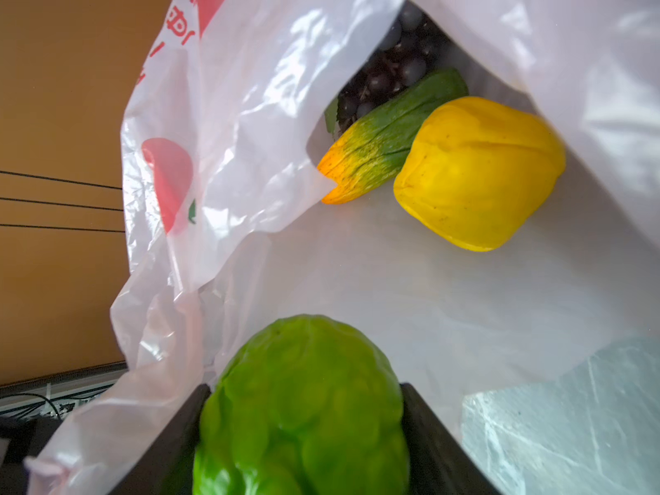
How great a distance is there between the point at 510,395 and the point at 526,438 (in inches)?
0.88

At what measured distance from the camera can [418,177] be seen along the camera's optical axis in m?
0.153

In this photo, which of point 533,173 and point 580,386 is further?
point 580,386

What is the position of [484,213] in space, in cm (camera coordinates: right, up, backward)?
(7.8, 1.6, -14.6)

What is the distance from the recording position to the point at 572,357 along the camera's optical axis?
16.5cm

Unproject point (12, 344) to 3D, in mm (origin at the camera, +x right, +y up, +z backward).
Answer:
(-539, -153, -436)

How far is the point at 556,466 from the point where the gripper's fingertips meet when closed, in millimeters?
166

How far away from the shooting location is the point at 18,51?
0.929 ft

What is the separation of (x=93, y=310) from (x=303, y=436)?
0.611 m

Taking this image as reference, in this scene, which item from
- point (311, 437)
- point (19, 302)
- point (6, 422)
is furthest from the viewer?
point (19, 302)

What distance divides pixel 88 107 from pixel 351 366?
46.9cm

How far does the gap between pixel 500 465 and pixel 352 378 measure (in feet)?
0.591

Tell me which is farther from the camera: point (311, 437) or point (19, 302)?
point (19, 302)

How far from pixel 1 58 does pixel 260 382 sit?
1.521 feet

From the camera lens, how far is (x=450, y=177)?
0.145 metres

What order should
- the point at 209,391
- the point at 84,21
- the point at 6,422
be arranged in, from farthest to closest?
the point at 84,21, the point at 6,422, the point at 209,391

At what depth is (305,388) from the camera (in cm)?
7.1

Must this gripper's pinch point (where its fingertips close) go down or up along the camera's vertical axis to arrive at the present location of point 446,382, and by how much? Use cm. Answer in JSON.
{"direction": "down", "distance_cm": 4.3}

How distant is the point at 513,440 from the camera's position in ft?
0.600

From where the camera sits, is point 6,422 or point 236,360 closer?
point 236,360

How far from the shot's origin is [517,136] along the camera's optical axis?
0.445 ft

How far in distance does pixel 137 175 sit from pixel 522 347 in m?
0.257

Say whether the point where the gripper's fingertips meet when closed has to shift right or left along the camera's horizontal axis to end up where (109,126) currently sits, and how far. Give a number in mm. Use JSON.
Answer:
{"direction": "left", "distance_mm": 306}

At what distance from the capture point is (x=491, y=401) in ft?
0.629

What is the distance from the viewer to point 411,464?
0.263 feet

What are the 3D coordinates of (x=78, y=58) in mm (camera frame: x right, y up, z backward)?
(-310, 217, -315)

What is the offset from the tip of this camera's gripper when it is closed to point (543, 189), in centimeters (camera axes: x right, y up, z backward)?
(11.1, 7.5, -4.8)
